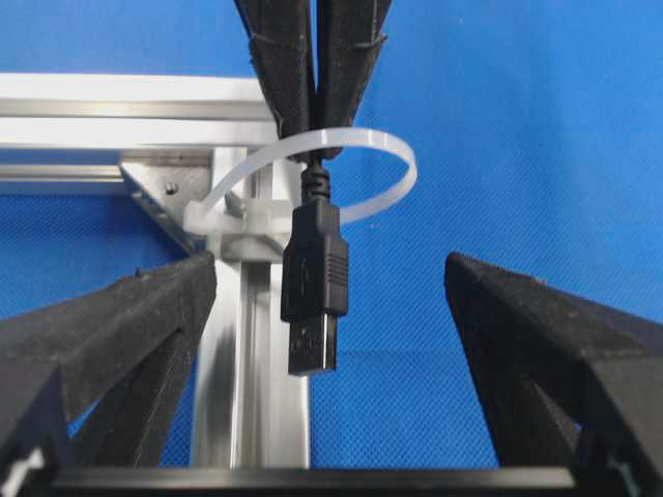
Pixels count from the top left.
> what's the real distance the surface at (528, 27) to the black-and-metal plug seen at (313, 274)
roughly 0.193m
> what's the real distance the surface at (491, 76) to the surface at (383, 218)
roughly 0.085m
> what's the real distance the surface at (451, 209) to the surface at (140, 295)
roughly 0.148m
